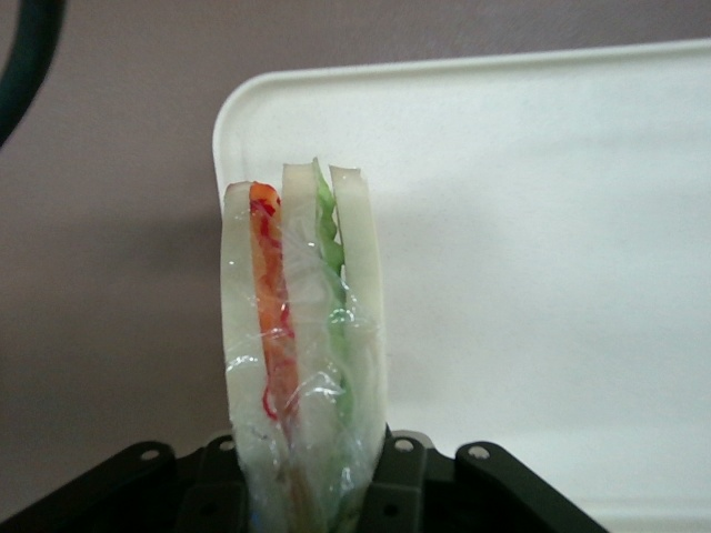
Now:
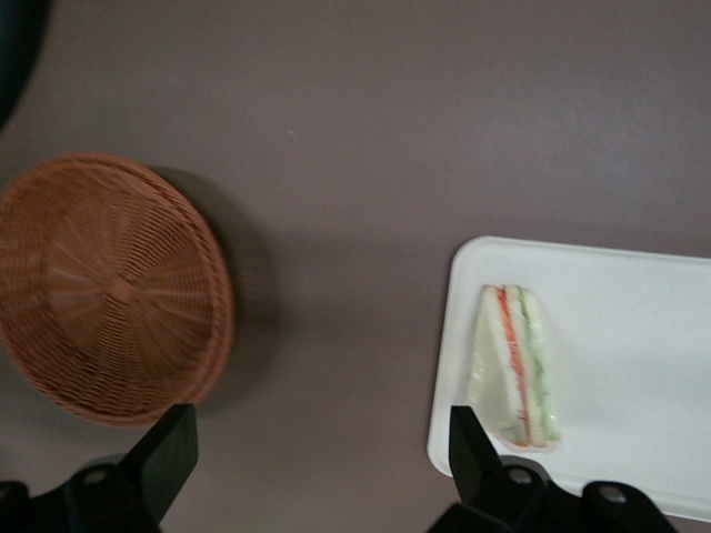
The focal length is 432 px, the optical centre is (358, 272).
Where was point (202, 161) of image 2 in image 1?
out of view
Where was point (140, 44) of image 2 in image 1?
out of view
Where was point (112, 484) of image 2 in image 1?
on the gripper
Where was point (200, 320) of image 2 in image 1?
out of view
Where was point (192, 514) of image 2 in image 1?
out of view
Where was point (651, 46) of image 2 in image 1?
out of view
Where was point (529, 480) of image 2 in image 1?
on the gripper
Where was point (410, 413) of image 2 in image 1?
hidden
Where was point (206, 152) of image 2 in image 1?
out of view
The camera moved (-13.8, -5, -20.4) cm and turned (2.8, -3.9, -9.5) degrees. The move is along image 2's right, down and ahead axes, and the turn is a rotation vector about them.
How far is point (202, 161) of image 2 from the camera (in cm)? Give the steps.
In image 1: out of view, so can't triangulate
Estimated depth ≈ 45.1 cm
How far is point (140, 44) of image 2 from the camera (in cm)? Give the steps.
In image 1: out of view, so can't triangulate
Estimated depth ≈ 43.8 cm
